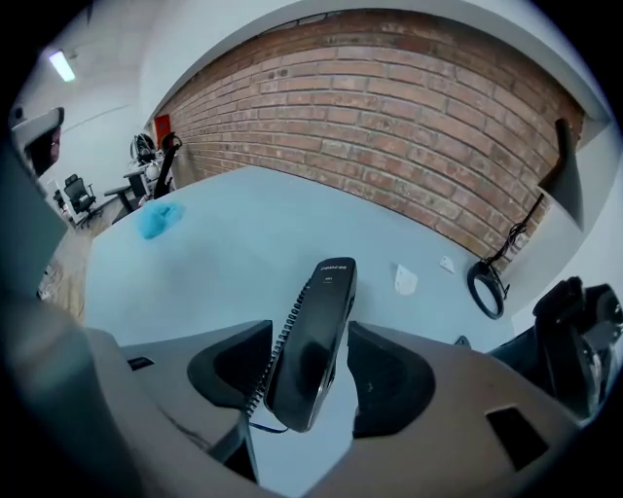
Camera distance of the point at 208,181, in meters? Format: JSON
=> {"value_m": 0.527}
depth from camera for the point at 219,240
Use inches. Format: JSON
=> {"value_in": 11.0}
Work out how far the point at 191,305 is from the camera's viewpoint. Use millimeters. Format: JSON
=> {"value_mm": 176}
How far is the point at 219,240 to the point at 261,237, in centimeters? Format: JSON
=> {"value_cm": 9.0}
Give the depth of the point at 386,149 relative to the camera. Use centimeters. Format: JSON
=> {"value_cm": 38.9}
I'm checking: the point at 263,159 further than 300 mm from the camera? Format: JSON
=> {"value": true}
